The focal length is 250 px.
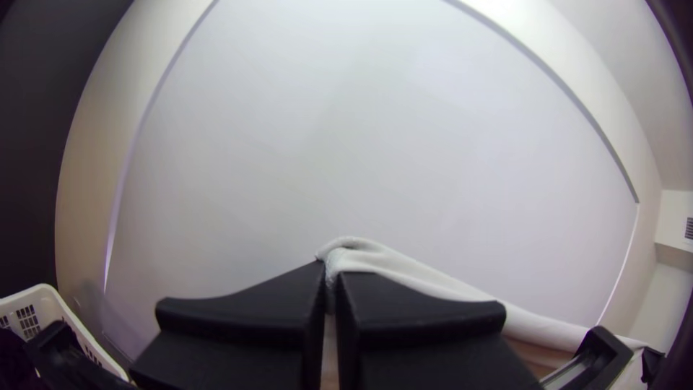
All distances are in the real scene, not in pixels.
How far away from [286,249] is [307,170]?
176 mm

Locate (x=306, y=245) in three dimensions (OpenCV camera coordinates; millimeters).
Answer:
(-48, 99, 527)

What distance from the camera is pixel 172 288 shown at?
56.5cm

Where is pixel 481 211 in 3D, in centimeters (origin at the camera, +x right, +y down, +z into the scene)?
(34.5, 2.8, 49.0)

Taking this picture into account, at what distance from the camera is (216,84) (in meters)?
0.537

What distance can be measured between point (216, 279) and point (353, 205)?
0.380 meters

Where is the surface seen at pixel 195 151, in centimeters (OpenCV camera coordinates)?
(-32.9, -12.0, 54.6)

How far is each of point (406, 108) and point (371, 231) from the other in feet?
0.911

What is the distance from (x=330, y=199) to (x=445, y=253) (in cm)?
28.3

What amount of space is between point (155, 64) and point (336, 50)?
571 millimetres

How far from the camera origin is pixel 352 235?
0.515 meters

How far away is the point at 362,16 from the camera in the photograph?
503mm

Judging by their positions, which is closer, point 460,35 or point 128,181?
point 460,35

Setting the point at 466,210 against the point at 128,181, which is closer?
the point at 466,210

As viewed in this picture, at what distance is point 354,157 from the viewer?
51.3cm

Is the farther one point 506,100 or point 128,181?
point 128,181

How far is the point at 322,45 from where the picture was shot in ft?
1.680

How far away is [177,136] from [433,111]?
0.632 meters

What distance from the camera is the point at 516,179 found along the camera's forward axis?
1.571 feet

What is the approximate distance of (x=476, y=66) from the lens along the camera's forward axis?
479mm

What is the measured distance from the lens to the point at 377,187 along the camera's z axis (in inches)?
20.09
